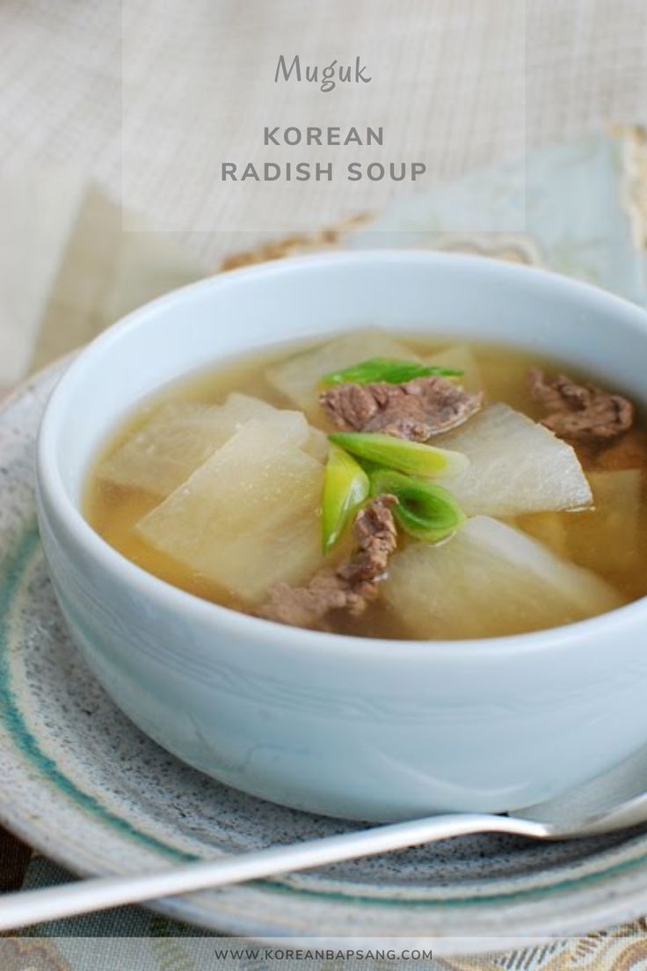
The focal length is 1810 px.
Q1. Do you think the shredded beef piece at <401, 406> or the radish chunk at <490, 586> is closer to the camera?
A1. the radish chunk

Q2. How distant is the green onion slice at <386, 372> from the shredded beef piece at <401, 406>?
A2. 0.012 meters

